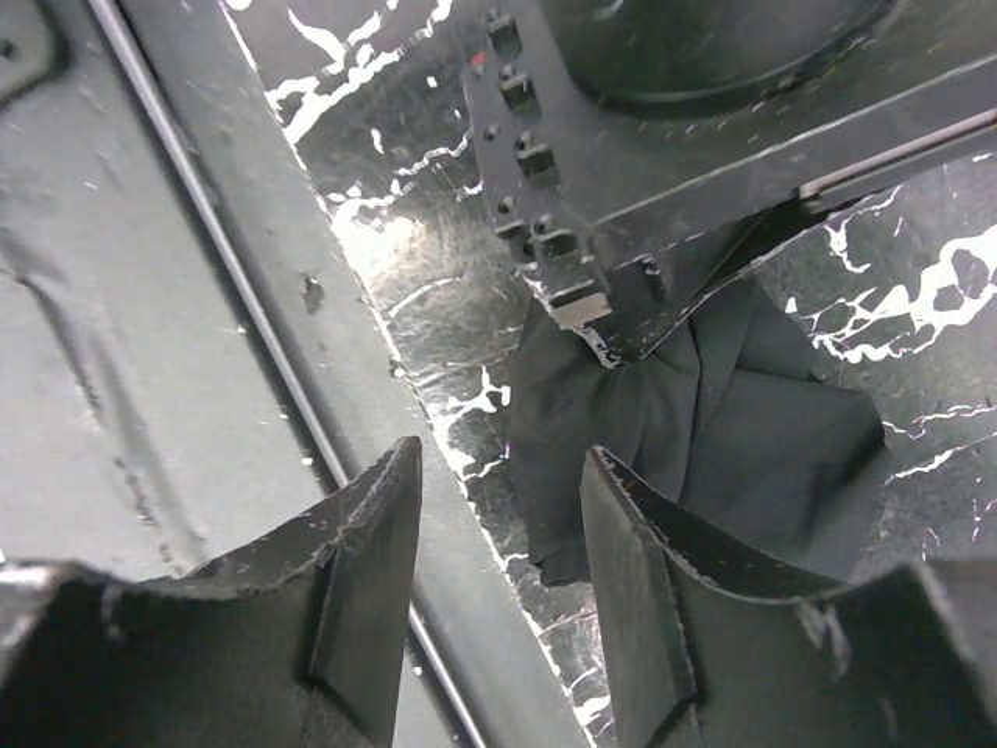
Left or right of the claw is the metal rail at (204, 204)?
left
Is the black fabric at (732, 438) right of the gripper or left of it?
right
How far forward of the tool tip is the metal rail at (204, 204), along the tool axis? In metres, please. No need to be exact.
0.10 meters
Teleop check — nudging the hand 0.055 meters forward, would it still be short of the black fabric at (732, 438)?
nope
